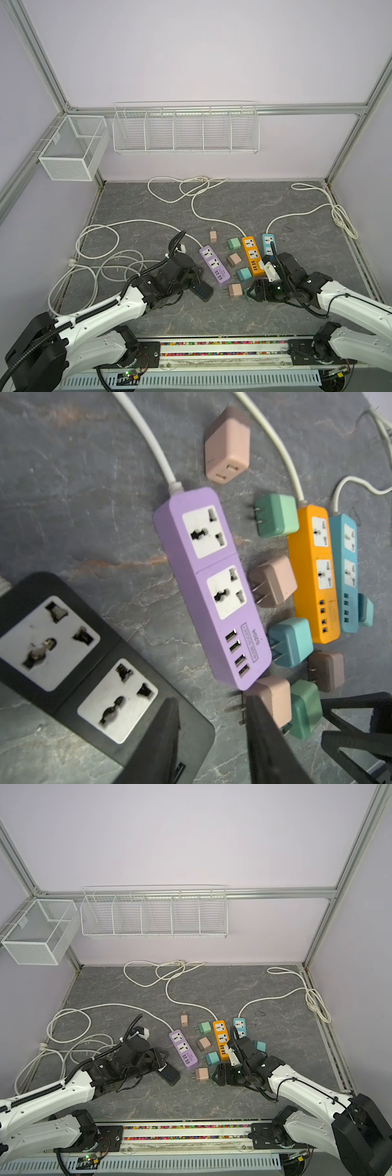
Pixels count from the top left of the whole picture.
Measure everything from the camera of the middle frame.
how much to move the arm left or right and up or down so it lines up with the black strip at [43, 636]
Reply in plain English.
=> It needs 8.4cm to the left and 1.4cm up.
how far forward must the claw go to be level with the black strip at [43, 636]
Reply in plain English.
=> 3.0cm forward.
